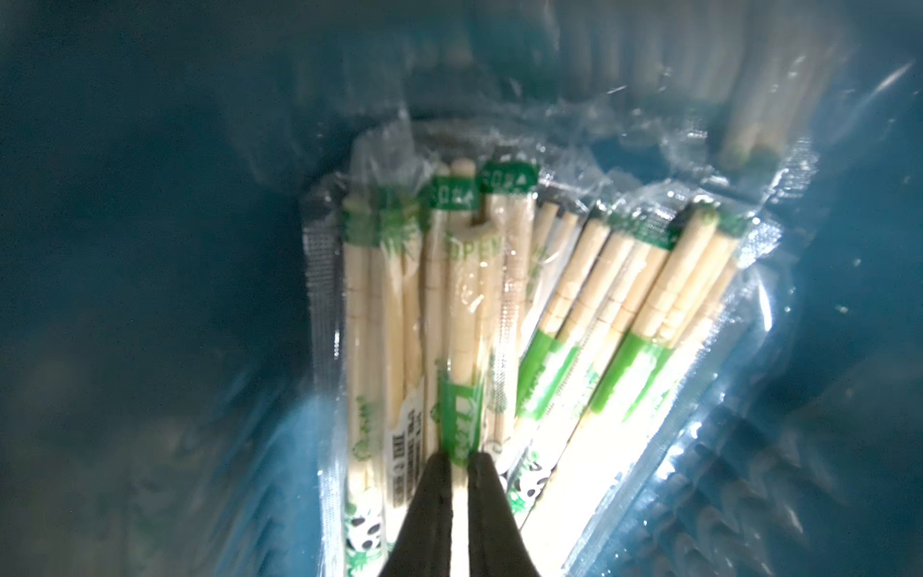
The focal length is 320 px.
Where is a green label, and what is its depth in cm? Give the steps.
Position in the image: (505, 177)
Opposite edges: (478, 177), (537, 178)
Apparent size = sqrt((537 - 478)^2 + (178 - 177)^2) = 59 px
Physical size ≈ 1.2 cm
Depth = focal length * physical size / apparent size = 320 * 1.2 / 59 = 6.5 cm
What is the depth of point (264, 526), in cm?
10.1
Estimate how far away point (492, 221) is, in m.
0.07
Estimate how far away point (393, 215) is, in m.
0.06
